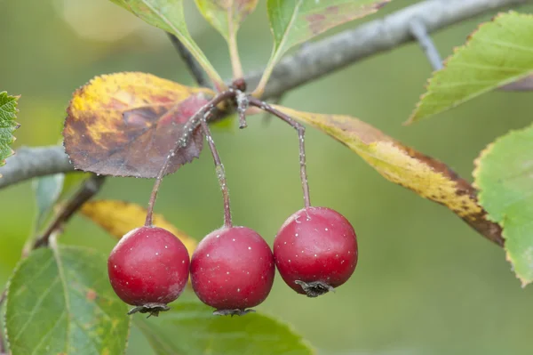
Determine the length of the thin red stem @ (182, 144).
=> 27 mm
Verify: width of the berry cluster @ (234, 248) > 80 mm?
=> no
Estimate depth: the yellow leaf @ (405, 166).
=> 156 mm
